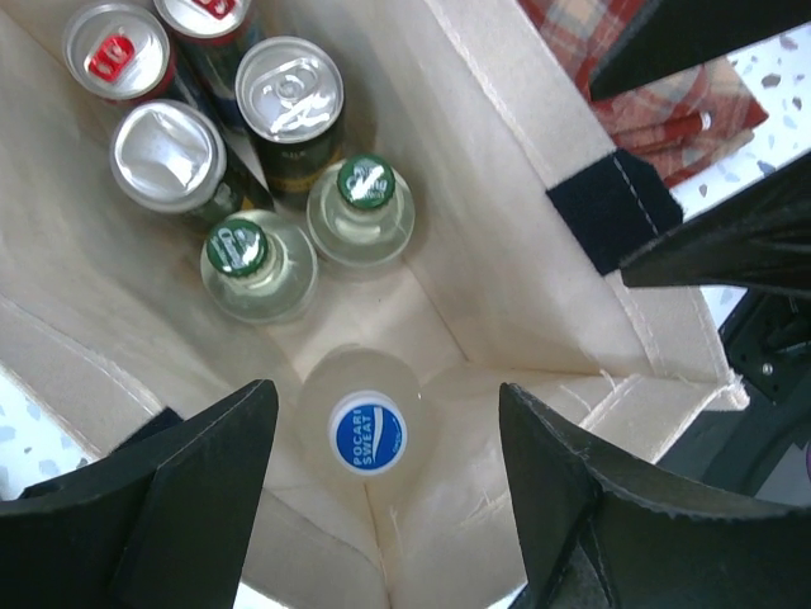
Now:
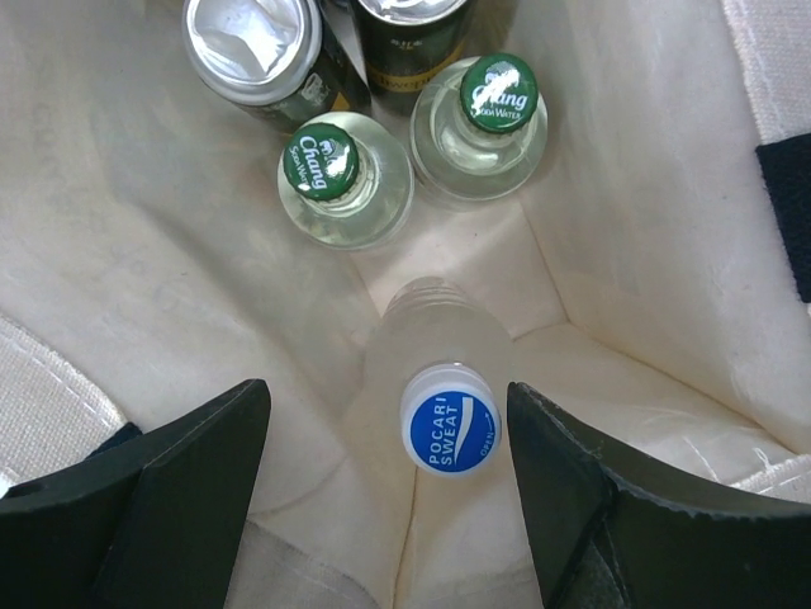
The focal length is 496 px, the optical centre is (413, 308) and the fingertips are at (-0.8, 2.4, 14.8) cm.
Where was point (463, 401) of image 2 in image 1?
[374, 411]
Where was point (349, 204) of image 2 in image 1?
[264, 280]
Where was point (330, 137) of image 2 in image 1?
[242, 227]
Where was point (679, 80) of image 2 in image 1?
[490, 161]
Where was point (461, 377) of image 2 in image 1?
[371, 395]
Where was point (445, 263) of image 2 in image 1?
[357, 328]
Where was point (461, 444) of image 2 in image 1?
[377, 445]
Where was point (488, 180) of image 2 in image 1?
[376, 248]
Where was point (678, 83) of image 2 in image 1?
[490, 162]
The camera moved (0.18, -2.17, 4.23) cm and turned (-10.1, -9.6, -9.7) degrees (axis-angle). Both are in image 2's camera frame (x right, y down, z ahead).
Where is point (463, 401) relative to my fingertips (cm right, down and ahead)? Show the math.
In image 1: (374, 411)
Lens distortion: small
Without the rotation = (374, 411) rotated by (10.1, 9.6, 9.7) degrees = (448, 321)
Parallax in y = 321 - 401 = -80 px
Pixels from centre = 321 - 308 = 13 px
Depth = (focal length · move down - pixels from centre · move ahead) / parallax = (496 · (-2.17) - 13 · 4.23) / (-80) = (-1076.32 - 54.99) / (-80) = -1131.31 / (-80) = 14.1 cm
Right of the camera = (x - centre x) · depth / focal length = (463 - 413) · 14.1 / 496 = 1.4 cm
Down from the camera = (y - centre y) · depth / focal length = (401 - 308) · 14.1 / 496 = 2.6 cm
Offset = (right, down, depth) - fingertips = (1.4, 2.6, 14.1) - (-0.8, 2.4, 14.8) = (2.2, 0.2, -0.7) cm
If I closed now, would that point be between the fingertips? maybe
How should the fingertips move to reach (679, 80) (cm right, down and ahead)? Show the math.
In image 1: (490, 161)
Lens distortion: too large to triangulate
Depth by eye ≈ 13.1 cm
Right of the camera = (x - centre x) · depth / focal length = (679 - 413) · 13.1 / 496 = 7.0 cm
Down from the camera = (y - centre y) · depth / focal length = (80 - 308) · 13.1 / 496 = -6.0 cm
Offset = (right, down, depth) - fingertips = (7.0, -6.0, 13.1) - (-0.8, 2.4, 14.8) = (7.8, -8.4, -1.7) cm
If I closed now, would that point be between the fingertips? no
